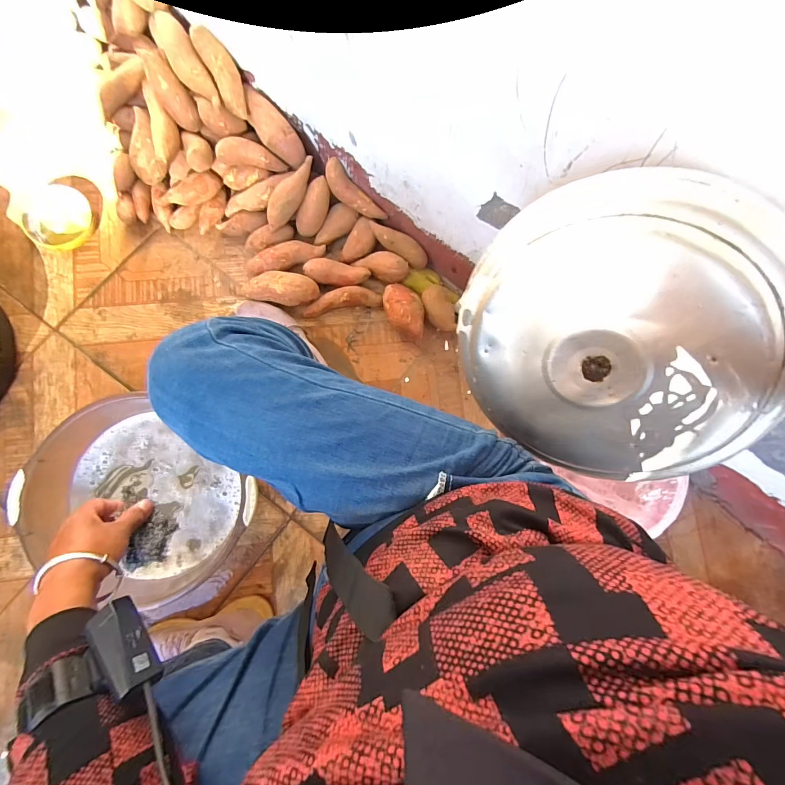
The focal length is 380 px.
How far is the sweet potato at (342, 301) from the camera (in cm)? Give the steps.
Opposite edges: (305, 308), (382, 297)
Actual size ≈ 16.7 cm
Apparent size = √((382 − 305)² + (308 − 297)²) = 78 px
Depth = focal length × actual size ÷ apparent size = 380 × 16.7 ÷ 78 = 81.4 cm
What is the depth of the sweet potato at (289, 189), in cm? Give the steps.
Opposite edges: (312, 158), (268, 226)
Actual size ≈ 15.9 cm
Apparent size = √((312 − 268)² + (226 − 158)²) = 81 px
Depth = focal length × actual size ÷ apparent size = 380 × 15.9 ÷ 81 = 74.6 cm
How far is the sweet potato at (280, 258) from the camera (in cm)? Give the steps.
Opposite edges: (247, 273), (324, 246)
Actual size ≈ 17.0 cm
Apparent size = √((324 − 247)² + (273 − 246)²) = 82 px
Depth = focal length × actual size ÷ apparent size = 380 × 17.0 ÷ 82 = 78.8 cm
